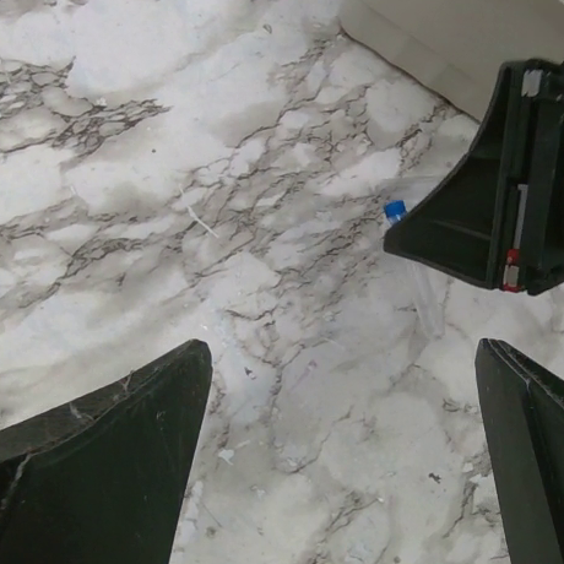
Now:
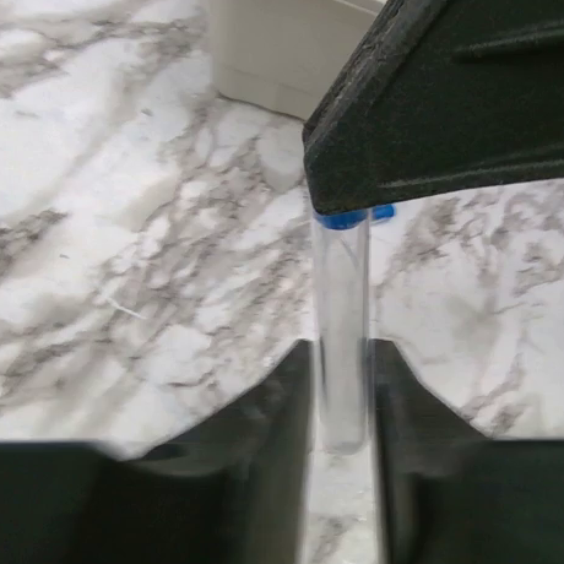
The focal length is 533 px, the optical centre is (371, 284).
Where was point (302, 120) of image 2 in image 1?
[417, 82]
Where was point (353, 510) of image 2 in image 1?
[376, 489]
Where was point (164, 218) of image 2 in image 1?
[261, 142]
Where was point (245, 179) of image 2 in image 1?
[349, 125]
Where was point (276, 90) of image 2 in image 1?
[404, 42]
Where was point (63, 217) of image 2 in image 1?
[162, 111]
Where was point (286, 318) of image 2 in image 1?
[355, 277]
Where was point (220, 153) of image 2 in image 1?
[329, 91]
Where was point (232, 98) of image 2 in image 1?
[354, 38]
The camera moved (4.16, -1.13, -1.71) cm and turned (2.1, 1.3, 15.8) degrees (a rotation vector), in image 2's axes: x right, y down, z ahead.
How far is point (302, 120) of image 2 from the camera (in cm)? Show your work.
Match in image 1: (417, 82)
Lens distortion: small
Without the rotation = (417, 82) rotated by (-2.1, -1.3, -15.8) degrees = (351, 101)
Shift in x = 351 - 302 = 49 px
Pixels from centre = 351 - 371 = -20 px
Depth = (focal length · move right - pixels from centre · move ahead) / shift = (533 · 4.16 - (-20) · (-1.71)) / 49 = (2217.28 - 34.2) / 49 = 2183.08 / 49 = 44.6 cm
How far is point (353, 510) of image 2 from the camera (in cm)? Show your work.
Match in image 1: (376, 489)
Lens distortion: small
Without the rotation = (376, 489) rotated by (-2.1, -1.3, -15.8) degrees = (423, 504)
Shift in x = 423 - 353 = 70 px
Pixels from centre = 423 - 371 = 52 px
Depth = (focal length · move right - pixels from centre · move ahead) / shift = (533 · 4.16 - 52 · (-1.71)) / 70 = (2217.28 - (-88.92)) / 70 = 2306.2 / 70 = 32.9 cm
